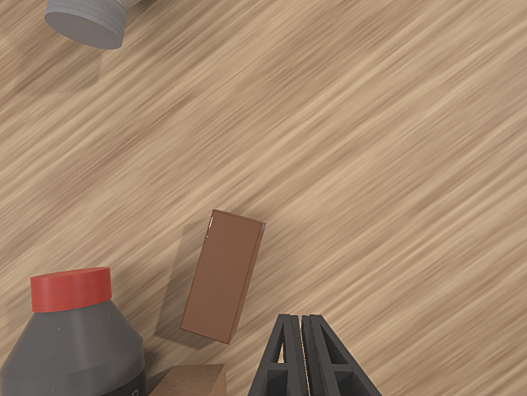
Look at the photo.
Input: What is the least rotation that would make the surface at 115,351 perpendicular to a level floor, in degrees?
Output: 20°.
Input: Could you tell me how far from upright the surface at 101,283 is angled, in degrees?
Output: 10°.
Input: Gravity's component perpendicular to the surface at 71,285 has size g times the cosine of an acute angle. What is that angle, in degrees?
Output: 32°.
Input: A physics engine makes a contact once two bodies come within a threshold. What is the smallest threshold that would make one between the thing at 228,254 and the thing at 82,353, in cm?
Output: 1.7 cm.
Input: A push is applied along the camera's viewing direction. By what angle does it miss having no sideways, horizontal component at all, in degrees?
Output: 7°.
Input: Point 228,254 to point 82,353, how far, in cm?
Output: 6.5 cm.
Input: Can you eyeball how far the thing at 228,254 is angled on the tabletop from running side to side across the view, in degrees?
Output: 74°.
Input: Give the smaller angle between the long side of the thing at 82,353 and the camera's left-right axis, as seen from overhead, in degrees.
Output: 84°.
